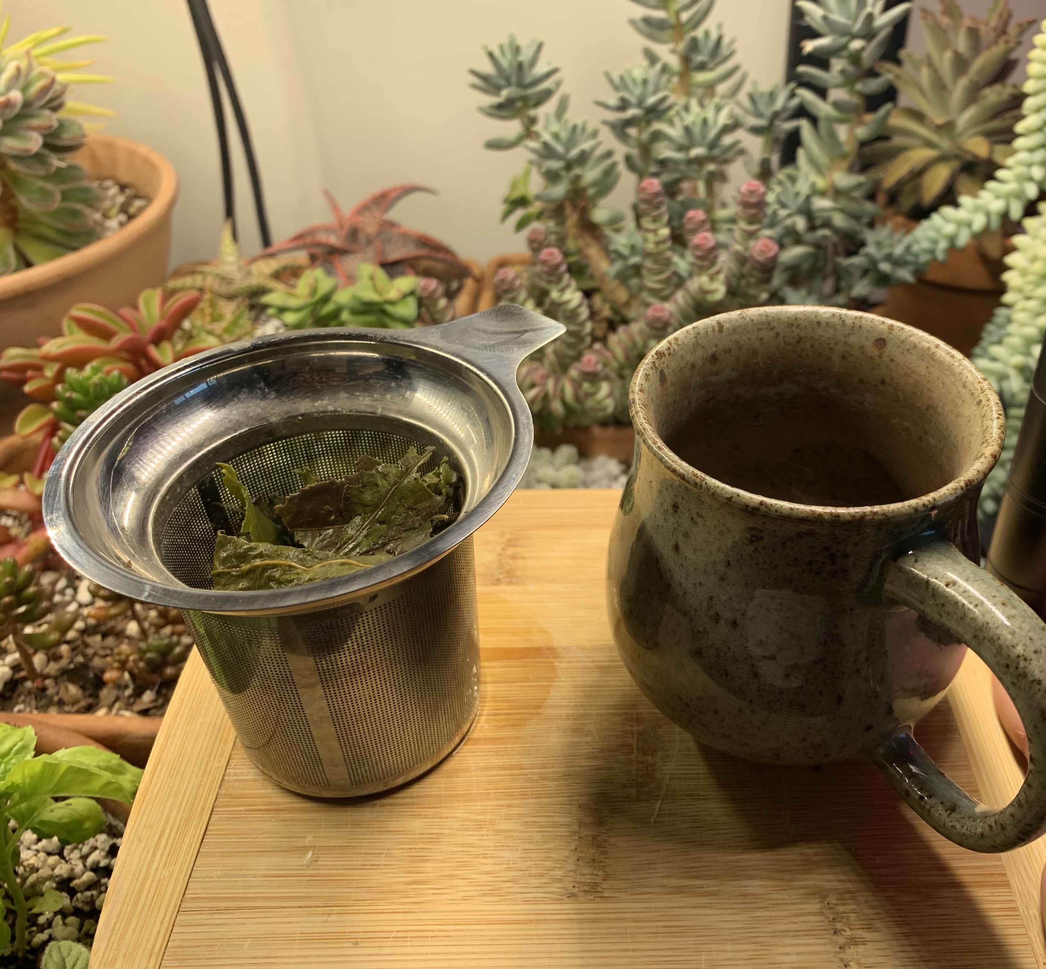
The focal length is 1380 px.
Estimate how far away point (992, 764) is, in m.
0.316
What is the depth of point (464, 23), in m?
0.541
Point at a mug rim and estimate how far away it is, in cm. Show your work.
Position in the image: (826, 512)
Edge pixels: (629, 414), (1002, 443)
Size in pixels = sqrt((1002 - 629)^2 + (443 - 414)^2) = 374 px
Physical size: about 7.1 cm
Distance = focal length * physical size / size in pixels = 1380 * 7.1 / 374 = 26.2 cm
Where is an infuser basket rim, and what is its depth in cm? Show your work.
Position in the image: (306, 591)
Edge pixels: (51, 537), (528, 424)
Size in pixels = sqrt((528 - 51)^2 + (537 - 424)^2) = 490 px
Physical size: about 9.6 cm
Distance = focal length * physical size / size in pixels = 1380 * 9.6 / 490 = 27.0 cm
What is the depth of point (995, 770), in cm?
31.5
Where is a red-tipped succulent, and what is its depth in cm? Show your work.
Position in the image: (376, 242)
Edge pixels: (261, 252), (470, 269)
Size in pixels = sqrt((470 - 261)^2 + (269 - 252)^2) = 210 px
Physical size: about 8.1 cm
Distance = focal length * physical size / size in pixels = 1380 * 8.1 / 210 = 53.2 cm
